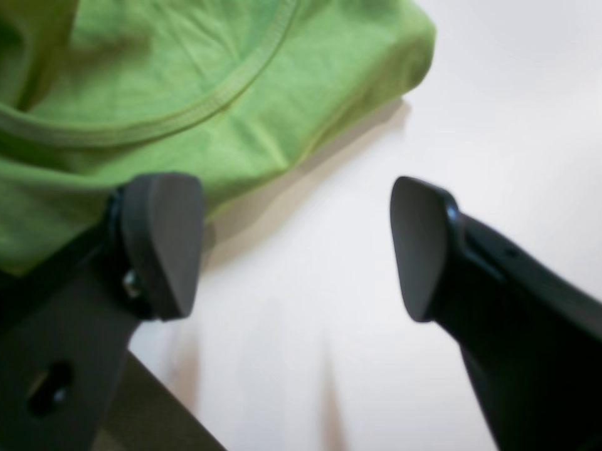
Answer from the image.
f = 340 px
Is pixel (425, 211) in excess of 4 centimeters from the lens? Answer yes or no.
yes
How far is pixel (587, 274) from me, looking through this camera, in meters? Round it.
0.22 meters
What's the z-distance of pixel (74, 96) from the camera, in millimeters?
139 millimeters
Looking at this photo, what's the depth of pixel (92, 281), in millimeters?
67 millimeters
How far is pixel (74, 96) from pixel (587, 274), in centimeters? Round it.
30 centimeters
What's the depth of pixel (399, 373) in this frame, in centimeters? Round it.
19 centimeters
